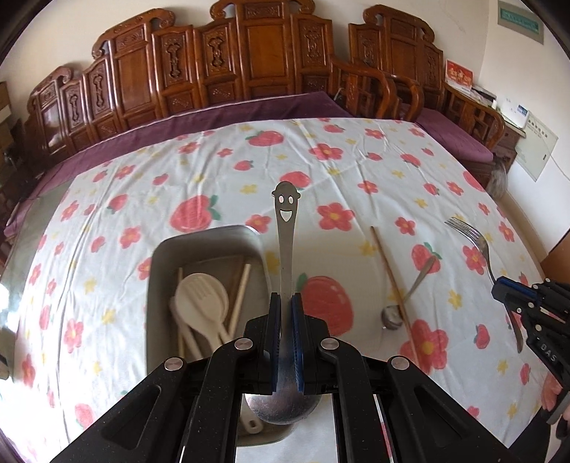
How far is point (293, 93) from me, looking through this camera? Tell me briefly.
It's 1.026 m away.
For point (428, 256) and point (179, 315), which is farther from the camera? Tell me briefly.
It's point (428, 256).
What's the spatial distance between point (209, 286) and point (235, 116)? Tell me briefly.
I get 0.837 m.
